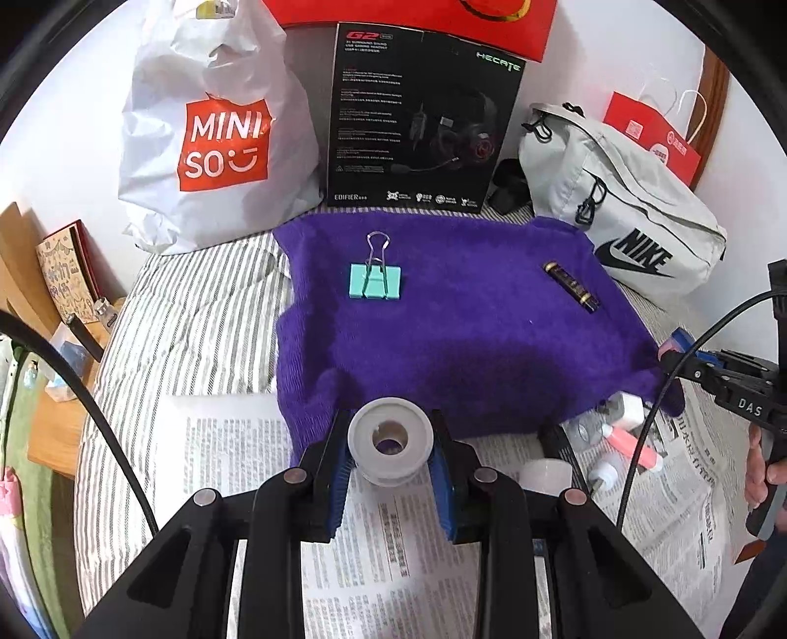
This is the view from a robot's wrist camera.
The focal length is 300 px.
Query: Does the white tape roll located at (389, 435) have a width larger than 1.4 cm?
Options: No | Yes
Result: Yes
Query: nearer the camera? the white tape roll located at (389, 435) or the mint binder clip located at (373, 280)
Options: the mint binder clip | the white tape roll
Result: the white tape roll
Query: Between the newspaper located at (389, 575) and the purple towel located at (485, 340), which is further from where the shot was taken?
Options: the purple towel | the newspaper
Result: the purple towel
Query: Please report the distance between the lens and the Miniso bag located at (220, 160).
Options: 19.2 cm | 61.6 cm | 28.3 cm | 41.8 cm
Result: 19.2 cm
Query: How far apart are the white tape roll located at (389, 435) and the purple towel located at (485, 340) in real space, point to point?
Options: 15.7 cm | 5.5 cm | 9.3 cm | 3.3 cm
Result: 15.7 cm
